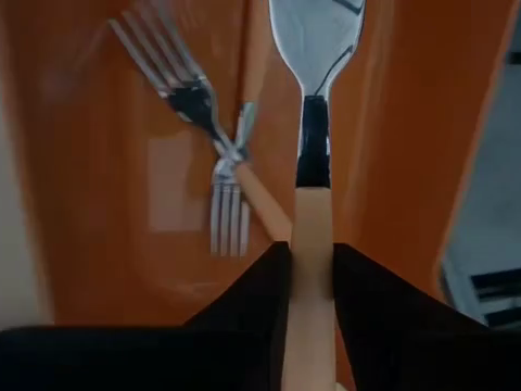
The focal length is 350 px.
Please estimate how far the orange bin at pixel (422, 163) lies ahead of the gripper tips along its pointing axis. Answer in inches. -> About 4.4 in
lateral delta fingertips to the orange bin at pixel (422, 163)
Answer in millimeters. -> Right 75 mm
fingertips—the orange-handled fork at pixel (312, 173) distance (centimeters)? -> About 2.8 cm
